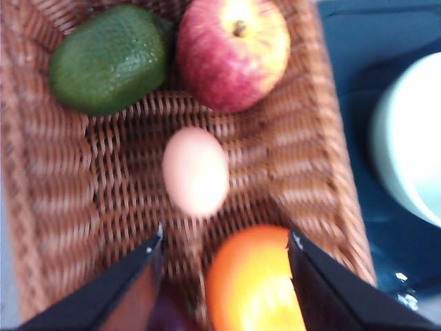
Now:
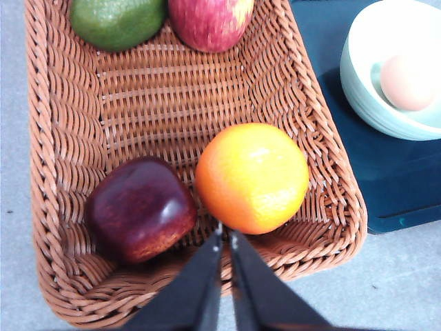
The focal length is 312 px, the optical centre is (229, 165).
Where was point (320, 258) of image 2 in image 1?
out of view
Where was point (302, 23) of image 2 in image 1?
[336, 48]
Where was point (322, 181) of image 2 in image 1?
hidden
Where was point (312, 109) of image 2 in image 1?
[340, 216]
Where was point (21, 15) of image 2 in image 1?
out of view
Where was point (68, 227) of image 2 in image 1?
out of view
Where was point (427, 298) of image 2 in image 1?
out of view
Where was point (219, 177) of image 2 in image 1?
[233, 315]
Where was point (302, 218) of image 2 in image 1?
hidden
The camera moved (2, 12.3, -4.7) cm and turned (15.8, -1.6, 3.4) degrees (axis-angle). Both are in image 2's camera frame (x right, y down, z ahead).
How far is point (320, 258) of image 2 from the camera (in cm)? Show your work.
Match in image 1: out of view, so can't triangulate
Depth by eye ≈ 19.4 cm
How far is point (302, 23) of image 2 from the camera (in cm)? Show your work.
Match in image 1: (336, 48)
Lens distortion: small
With the camera's turn undone = (336, 48) rotated by (-15.8, 1.6, -3.4) degrees = (334, 132)
Disparity in y = 132 − 23 = 109 px
Pixels from centre = 132 − 165 = -33 px
Depth = (focal length × move down − pixels from centre × move ahead) ÷ disparity = (312 × 12.3 − (-33) × (-4.7)) ÷ 109 = (3837.6 − 155.1) ÷ 109 = 3682.5 ÷ 109 = 33.8 cm
